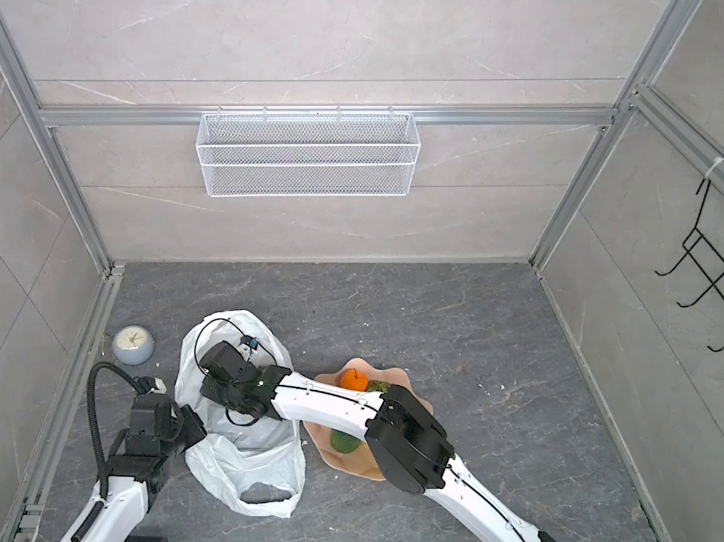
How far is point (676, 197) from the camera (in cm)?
85.0
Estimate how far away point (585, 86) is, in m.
0.907
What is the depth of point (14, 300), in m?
0.907
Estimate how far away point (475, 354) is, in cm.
104.7
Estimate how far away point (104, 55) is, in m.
0.859
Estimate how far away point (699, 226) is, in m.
0.773
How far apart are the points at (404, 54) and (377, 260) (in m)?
0.525
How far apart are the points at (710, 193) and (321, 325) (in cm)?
75.3
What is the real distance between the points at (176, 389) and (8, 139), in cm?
57.8
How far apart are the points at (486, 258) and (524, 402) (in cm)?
44.7
